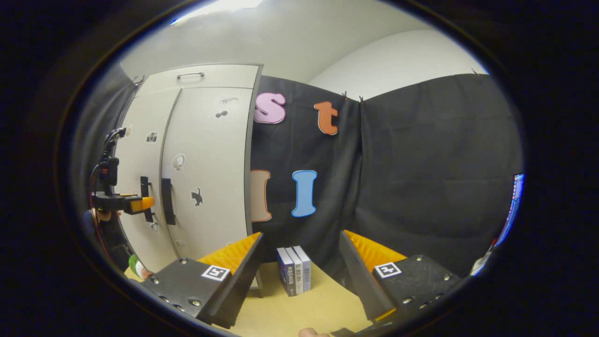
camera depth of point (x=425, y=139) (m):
0.56
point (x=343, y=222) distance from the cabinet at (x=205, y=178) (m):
0.86
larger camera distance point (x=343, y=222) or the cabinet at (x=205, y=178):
point (x=343, y=222)
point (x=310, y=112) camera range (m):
0.91
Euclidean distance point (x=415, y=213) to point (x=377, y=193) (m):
0.29
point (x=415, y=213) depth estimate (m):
0.57
